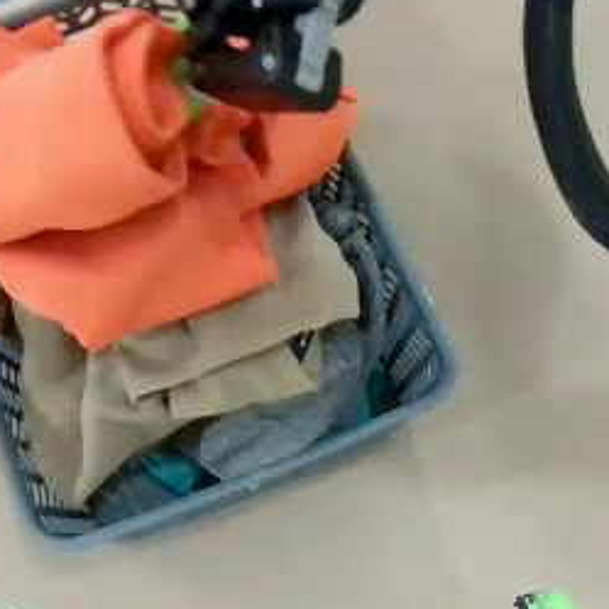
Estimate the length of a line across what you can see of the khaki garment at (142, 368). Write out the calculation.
Physical span ≈ 17.7 cm
Edges: (24, 414), (355, 287)
Span in pixels = √((355 − 24)² + (414 − 287)²) = 355 px
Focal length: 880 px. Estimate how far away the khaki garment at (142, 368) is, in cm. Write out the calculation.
Distance from the camera = focal length × physical span / span in pixels = 880 × 17.7 / 355 = 43.9 cm
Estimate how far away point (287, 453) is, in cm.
46.4
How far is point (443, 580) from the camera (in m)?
0.510
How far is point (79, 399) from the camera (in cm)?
43.0
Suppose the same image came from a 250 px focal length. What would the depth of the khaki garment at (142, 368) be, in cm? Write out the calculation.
Distance from the camera = focal length × physical span / span in pixels = 250 × 17.7 / 355 = 12.5 cm
